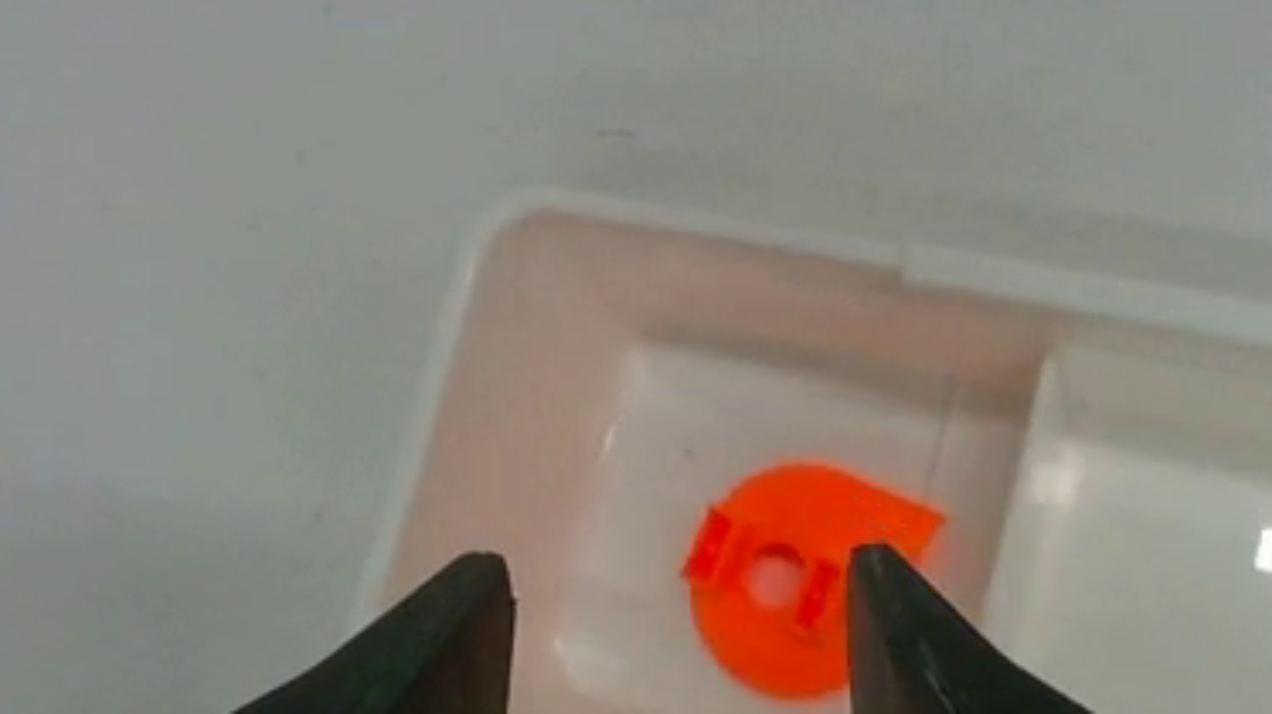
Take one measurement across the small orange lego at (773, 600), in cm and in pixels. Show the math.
True size ≈ 4.5 cm
Endpoints: (729, 672), (851, 476)
Apparent size = √((851 - 729)² + (672 - 476)²) = 231 px
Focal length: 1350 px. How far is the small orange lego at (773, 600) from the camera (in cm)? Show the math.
Distance from the camera = focal length · true size / apparent size = 1350 · 4.5 / 231 = 26.3 cm
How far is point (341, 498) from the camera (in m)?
0.309
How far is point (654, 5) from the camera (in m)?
0.308
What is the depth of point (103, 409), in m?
0.336
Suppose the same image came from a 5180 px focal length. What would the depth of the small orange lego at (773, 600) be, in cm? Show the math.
Distance from the camera = focal length · true size / apparent size = 5180 · 4.5 / 231 = 100.9 cm
